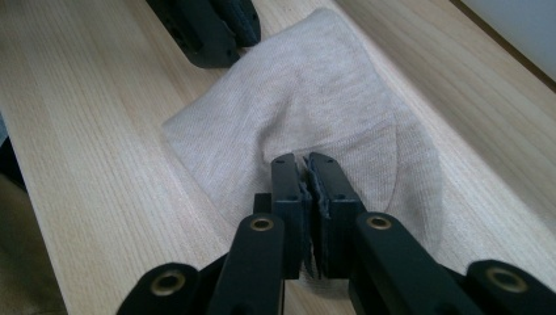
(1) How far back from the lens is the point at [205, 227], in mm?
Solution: 120 mm.
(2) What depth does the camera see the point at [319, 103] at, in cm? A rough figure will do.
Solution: 10 cm.
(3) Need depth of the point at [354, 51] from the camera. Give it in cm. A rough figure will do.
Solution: 11 cm.
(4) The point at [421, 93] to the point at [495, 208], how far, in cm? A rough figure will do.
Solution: 6 cm.
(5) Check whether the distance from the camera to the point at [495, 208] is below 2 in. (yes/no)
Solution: No.
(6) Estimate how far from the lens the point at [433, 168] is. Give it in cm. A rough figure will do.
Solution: 10 cm.
